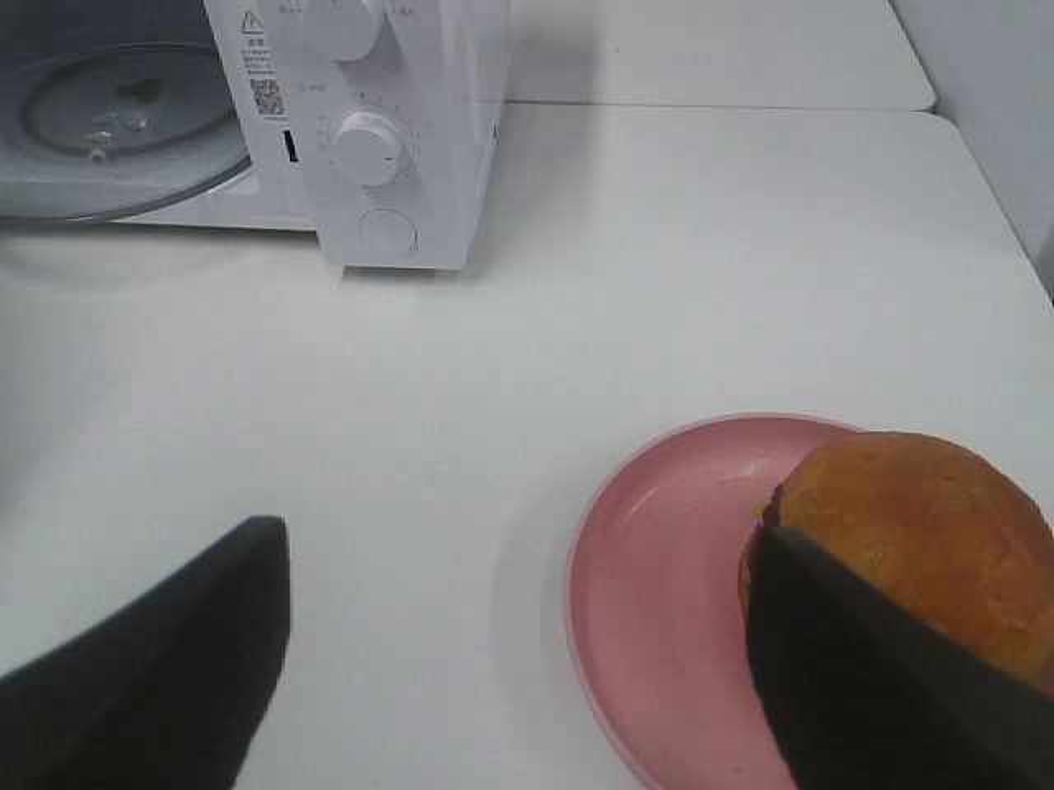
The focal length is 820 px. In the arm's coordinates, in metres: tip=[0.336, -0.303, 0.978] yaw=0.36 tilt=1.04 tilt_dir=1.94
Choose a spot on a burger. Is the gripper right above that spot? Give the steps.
Burger: at (908, 529)
Spot straight below the gripper: below the picture
Gap right in the picture: about 0.119 m
Gap up in the picture: about 0.070 m
Picture right, in the arm's axes = (cos(yaw), sin(yaw)) = (cos(0.36), sin(0.36)) = (0.936, 0.352)
Picture up, in the arm's axes = (-sin(yaw), cos(yaw)) = (-0.352, 0.936)
Move = gap right * picture right + gap up * picture up = 0.119 * (0.936, 0.352) + 0.070 * (-0.352, 0.936) = (0.087, 0.107) m
Target = tip + move = (0.336, -0.303) + (0.087, 0.107) = (0.423, -0.196) m
Distance to move = sqrt(0.087^2 + 0.107^2) = 0.138 m
Lined up (within 0.02 m)? 0.138 >= 0.02, so no
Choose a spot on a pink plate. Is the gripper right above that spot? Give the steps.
Pink plate: at (667, 568)
Spot straight below the gripper: below the picture
Gap right in the picture: about 0.064 m
Gap up in the picture: about 0.111 m
Picture right, in the arm's axes = (cos(yaw), sin(yaw)) = (cos(0.36), sin(0.36)) = (0.936, 0.352)
Picture up, in the arm's axes = (-sin(yaw), cos(yaw)) = (-0.352, 0.936)
Move = gap right * picture right + gap up * picture up = 0.064 * (0.936, 0.352) + 0.111 * (-0.352, 0.936) = (0.021, 0.126) m
Target = tip + move = (0.336, -0.303) + (0.021, 0.126) = (0.357, -0.177) m
Distance to move = sqrt(0.021^2 + 0.126^2) = 0.128 m
Lined up (within 0.02 m)? 0.128 >= 0.02, so no
